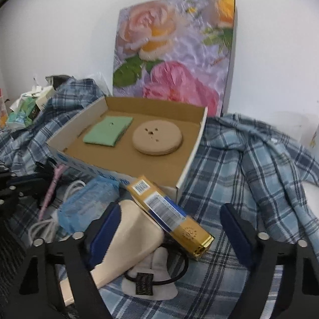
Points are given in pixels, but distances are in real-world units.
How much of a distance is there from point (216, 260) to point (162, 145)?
17.3cm

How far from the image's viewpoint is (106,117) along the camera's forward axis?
0.33m

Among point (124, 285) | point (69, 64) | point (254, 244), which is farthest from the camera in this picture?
point (69, 64)

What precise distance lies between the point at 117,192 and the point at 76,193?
0.05 metres

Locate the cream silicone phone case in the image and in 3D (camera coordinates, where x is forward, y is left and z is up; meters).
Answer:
(129, 236), at (0.130, 0.029, -0.073)

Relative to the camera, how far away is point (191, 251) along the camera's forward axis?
0.291 ft

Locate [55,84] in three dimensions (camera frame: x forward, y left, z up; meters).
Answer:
(0.488, 0.456, 0.328)

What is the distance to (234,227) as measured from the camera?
78 mm

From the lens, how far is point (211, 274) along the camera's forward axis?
0.11 metres

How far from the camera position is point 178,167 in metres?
0.21

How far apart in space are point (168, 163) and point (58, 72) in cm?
74.7

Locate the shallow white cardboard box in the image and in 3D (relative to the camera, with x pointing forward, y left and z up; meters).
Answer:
[192, 156], at (0.171, -0.037, 0.003)

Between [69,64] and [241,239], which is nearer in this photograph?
[241,239]

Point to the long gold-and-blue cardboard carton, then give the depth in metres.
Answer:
(169, 211), 0.109 metres

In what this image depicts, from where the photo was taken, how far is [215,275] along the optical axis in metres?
0.11

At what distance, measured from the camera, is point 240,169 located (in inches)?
7.70

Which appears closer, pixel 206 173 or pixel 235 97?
pixel 206 173

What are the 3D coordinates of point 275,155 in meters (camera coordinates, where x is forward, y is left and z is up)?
(0.169, -0.162, 0.006)

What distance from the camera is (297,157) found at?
0.601 ft

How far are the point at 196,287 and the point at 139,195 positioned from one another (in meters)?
0.10
